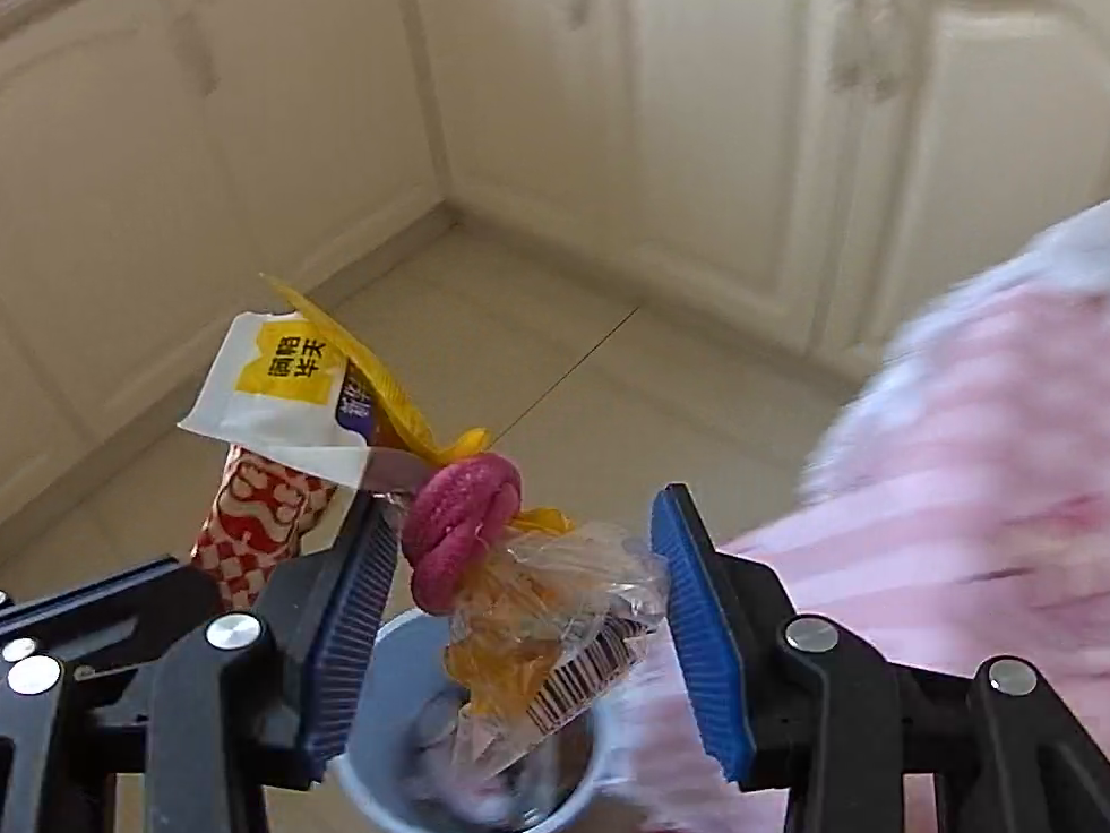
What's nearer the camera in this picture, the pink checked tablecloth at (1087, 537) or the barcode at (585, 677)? barcode
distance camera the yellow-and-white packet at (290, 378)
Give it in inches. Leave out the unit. 4.5
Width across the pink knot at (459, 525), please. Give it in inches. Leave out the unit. 0.6
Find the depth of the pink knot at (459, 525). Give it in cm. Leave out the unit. 10.2
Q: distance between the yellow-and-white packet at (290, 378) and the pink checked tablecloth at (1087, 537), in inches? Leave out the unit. 7.5
